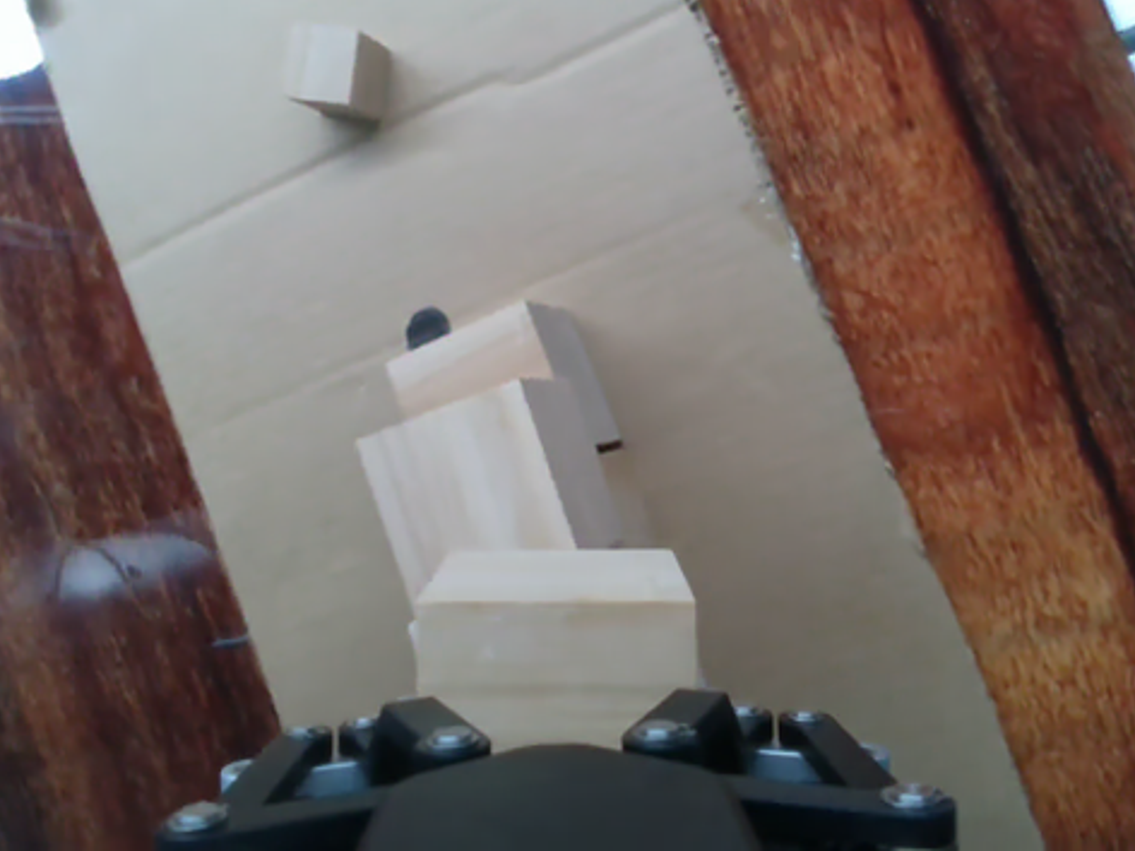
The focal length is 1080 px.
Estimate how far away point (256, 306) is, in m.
0.490
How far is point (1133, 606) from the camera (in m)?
0.401
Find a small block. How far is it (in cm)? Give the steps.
Position in the image: (340, 61)
Edges: (286, 65), (389, 78)
Span in the image = √((389 - 286)² + (78 - 65)²) = 104 px
True span ≈ 4.2 cm
Depth = focal length × true span / span in the image = 1080 × 4.2 / 104 = 43.6 cm
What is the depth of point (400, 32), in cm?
46.4
